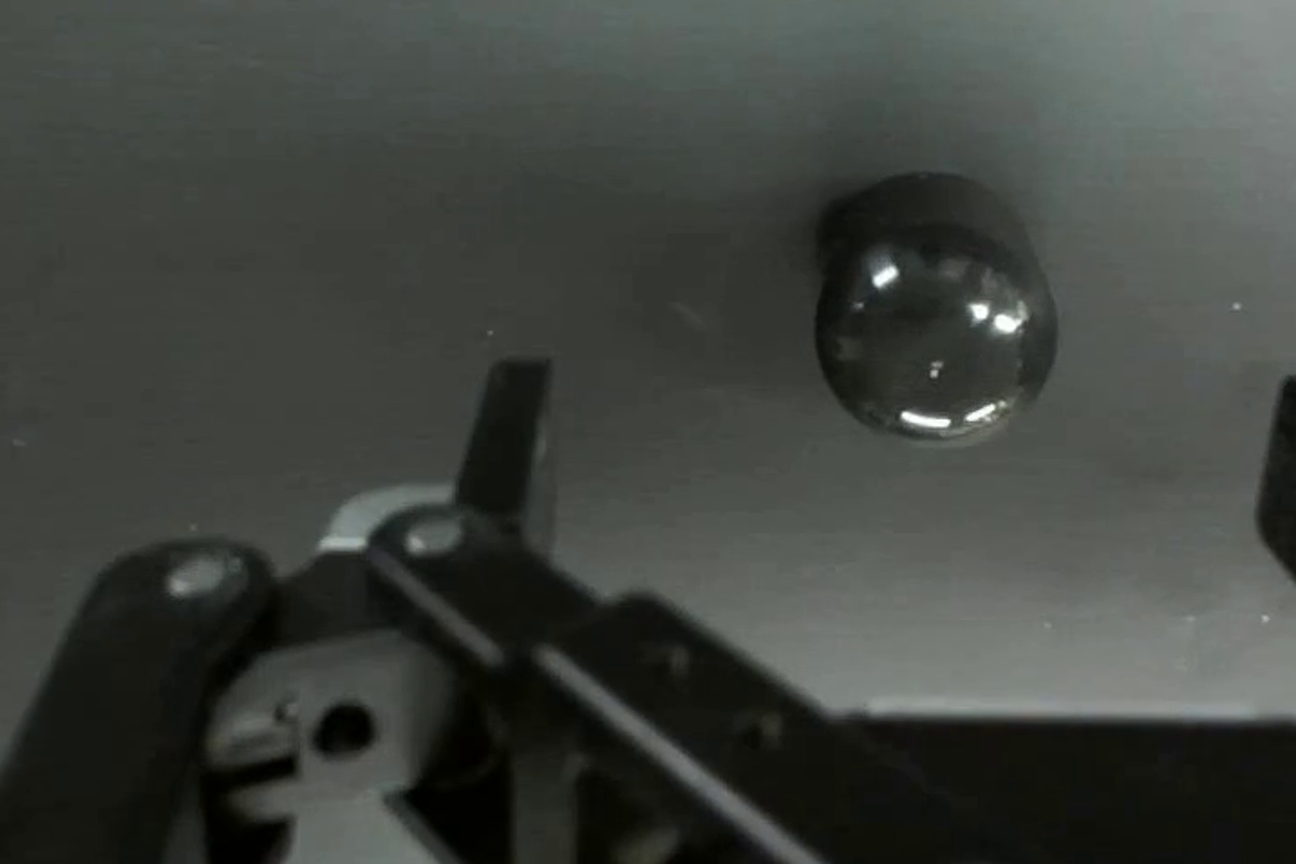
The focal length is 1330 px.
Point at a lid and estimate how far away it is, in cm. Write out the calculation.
Location: (933, 340)
Endpoints: (817, 307), (1054, 307)
Apparent span = 1054 - 817 = 237 px
Actual span ≈ 4.8 cm
Depth = focal length · actual span / apparent span = 1330 · 4.8 / 237 = 26.9 cm
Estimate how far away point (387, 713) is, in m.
0.114
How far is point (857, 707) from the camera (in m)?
0.371
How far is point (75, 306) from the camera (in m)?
0.357
